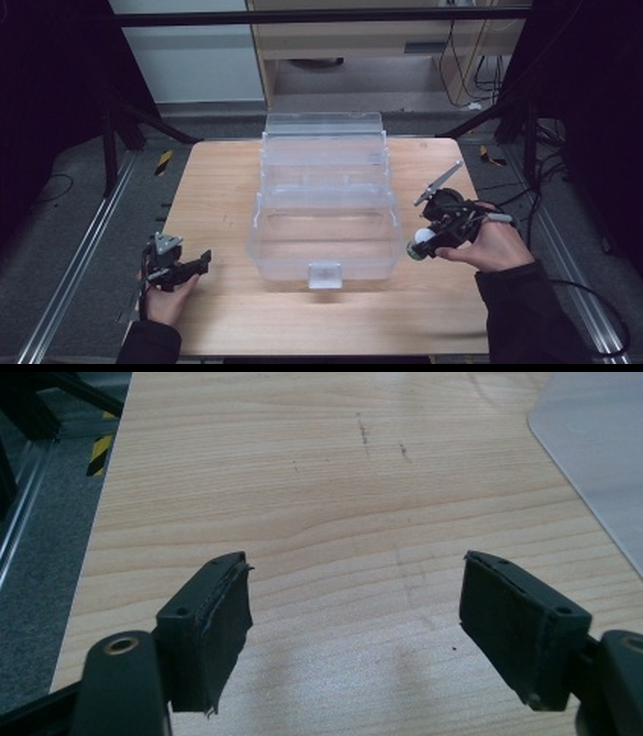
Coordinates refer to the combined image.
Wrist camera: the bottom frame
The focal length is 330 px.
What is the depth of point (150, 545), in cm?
15.1
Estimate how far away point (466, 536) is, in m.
0.15
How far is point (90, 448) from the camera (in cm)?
110.9
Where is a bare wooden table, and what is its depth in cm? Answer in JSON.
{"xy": [304, 486], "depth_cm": 17.1}
